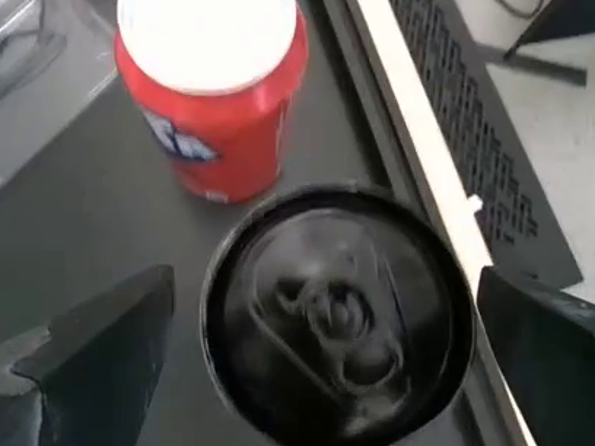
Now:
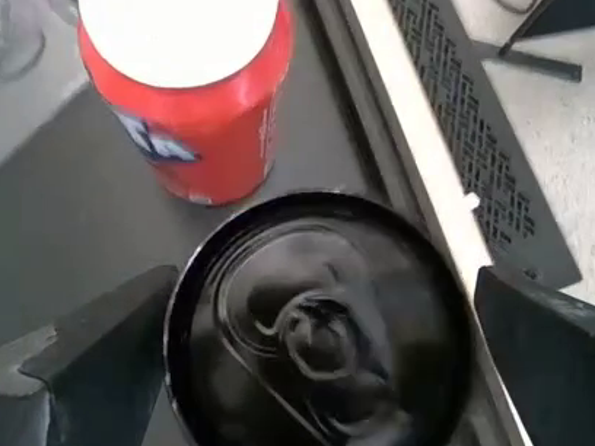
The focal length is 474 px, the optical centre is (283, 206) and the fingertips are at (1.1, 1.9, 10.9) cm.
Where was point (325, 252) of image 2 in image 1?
[340, 241]
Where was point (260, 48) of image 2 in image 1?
[280, 60]
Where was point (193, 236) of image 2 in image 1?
[208, 231]
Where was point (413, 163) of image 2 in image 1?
[416, 163]
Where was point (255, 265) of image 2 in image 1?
[279, 251]
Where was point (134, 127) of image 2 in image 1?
[162, 128]
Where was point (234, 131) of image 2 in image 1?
[252, 134]
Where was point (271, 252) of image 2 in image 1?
[293, 240]
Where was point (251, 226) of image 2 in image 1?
[273, 217]
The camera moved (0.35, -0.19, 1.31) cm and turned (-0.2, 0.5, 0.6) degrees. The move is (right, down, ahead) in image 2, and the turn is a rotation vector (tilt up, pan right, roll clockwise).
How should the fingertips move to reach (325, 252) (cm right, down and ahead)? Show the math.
In image 1: (340, 241)
Lens distortion: small
Corrected for the turn = (340, 241) rotated by (0.2, -0.5, -0.6) degrees = (336, 239)
Disparity in y = 239 − 252 = -13 px
Pixels from centre = 239 − 206 = 33 px
Depth = (focal length × move down − pixels from centre × move ahead) ÷ disparity = (474 × (-0.19) − 33 × 1.31) ÷ (-13) = (-90.06 − 43.23) ÷ (-13) = -133.29 ÷ (-13) = 10.3 cm
Right of the camera = (x − centre x) × depth ÷ focal length = (325 − 283) × 10.3 ÷ 474 = 0.9 cm
Down from the camera = (y − centre y) × depth ÷ focal length = (252 − 206) × 10.3 ÷ 474 = 1.0 cm
From the fingertips = (right, down, depth) − fingertips = (0.9, 1.0, 10.3) − (1.1, 1.9, 10.9) = (-0.2, -0.9, -0.6) cm
Between the fingers? maybe
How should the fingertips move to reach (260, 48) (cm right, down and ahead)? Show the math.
In image 1: (280, 60)
Lens distortion: small
Corrected for the turn = (280, 60) rotated by (0.2, -0.5, -0.6) degrees = (274, 58)
Disparity in x = 274 − 260 = 14 px
Pixels from centre = 274 − 283 = -9 px
Depth = (focal length × move right − pixels from centre × move ahead) ÷ disparity = (474 × 0.35 − (-9) × 1.31) ÷ 14 = (165.9 − (-11.79)) ÷ 14 = 177.69 ÷ 14 = 12.7 cm
Right of the camera = (x − centre x) × depth ÷ focal length = (260 − 283) × 12.7 ÷ 474 = -0.6 cm
Down from the camera = (y − centre y) × depth ÷ focal length = (48 − 206) × 12.7 ÷ 474 = -4.2 cm
From the fingertips = (right, down, depth) − fingertips = (-0.6, -4.2, 12.7) − (1.1, 1.9, 10.9) = (-1.7, -6.1, 1.8) cm
Between the fingers? no
